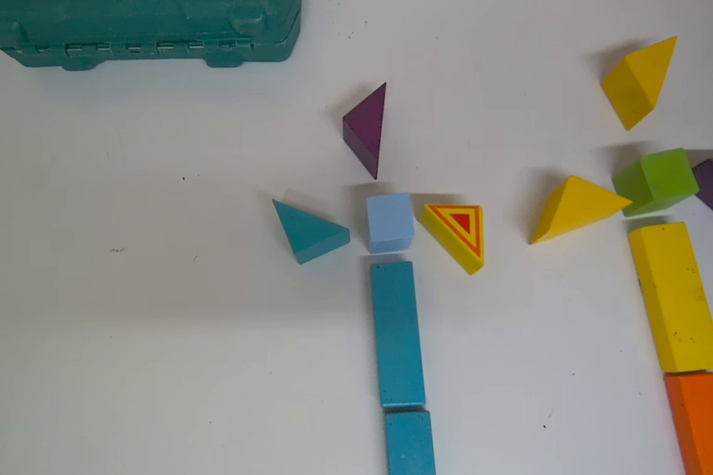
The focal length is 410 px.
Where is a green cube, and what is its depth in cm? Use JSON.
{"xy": [655, 180], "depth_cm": 26.6}
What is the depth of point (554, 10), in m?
0.326
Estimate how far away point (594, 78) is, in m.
0.313
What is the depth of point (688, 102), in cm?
30.4
